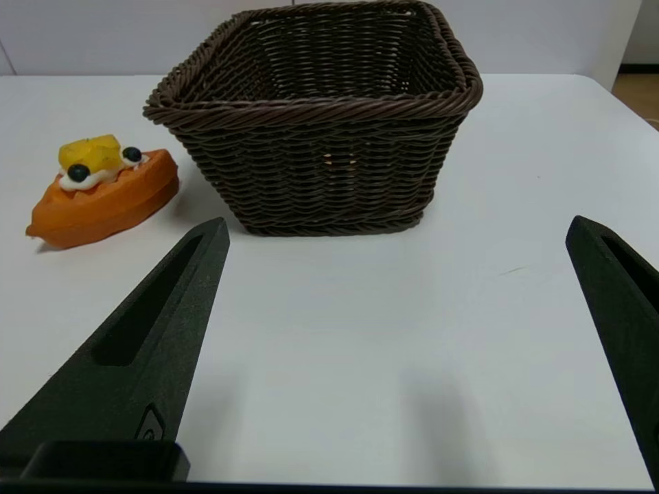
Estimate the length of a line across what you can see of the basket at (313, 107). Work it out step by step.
Real span ~ 16.7 cm
Edge pixels: (164, 125), (467, 113)
Span in pixels = sqrt((467 - 164)**2 + (125 - 113)**2) = 303 px
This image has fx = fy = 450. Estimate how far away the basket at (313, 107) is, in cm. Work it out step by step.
Depth = focal length * real span / span in pixels = 450 * 16.7 / 303 = 24.8 cm
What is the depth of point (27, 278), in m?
0.290
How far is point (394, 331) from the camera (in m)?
0.251
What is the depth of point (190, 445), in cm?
19.9
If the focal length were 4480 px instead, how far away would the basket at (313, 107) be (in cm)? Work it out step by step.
Depth = focal length * real span / span in pixels = 4480 * 16.7 / 303 = 246.9 cm
